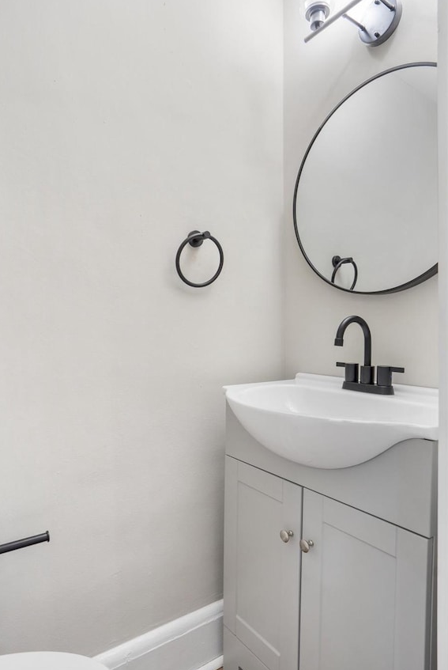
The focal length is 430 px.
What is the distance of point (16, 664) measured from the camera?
82 centimetres

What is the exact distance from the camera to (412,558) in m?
0.83

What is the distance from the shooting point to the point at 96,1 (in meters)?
1.24

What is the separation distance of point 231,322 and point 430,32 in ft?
3.27

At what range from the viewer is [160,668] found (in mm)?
1296

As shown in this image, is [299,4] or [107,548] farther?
[299,4]

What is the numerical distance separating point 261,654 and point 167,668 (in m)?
0.33

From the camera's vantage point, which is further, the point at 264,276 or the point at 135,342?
the point at 264,276

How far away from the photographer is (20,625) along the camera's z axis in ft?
3.56

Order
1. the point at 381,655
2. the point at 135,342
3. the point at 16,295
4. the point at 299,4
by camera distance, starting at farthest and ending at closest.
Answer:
the point at 299,4 → the point at 135,342 → the point at 16,295 → the point at 381,655

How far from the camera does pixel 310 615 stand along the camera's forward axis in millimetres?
1046

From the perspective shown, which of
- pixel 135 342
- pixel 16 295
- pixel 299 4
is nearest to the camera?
pixel 16 295

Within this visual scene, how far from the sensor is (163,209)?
1360 millimetres

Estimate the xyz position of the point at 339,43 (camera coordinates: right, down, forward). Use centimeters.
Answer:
(38, -97, 146)

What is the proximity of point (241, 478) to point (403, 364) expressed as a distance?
59 cm

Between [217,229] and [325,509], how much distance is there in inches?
37.4

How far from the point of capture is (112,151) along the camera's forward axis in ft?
4.14

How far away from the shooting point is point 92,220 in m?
1.22

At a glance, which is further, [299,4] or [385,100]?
[299,4]

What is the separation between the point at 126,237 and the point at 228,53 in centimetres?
78

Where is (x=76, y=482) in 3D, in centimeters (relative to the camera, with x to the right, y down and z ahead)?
(-42, 42, 119)

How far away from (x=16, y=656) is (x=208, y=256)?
3.82ft

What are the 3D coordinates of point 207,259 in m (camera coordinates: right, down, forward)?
(-0.06, -0.25, 1.46)
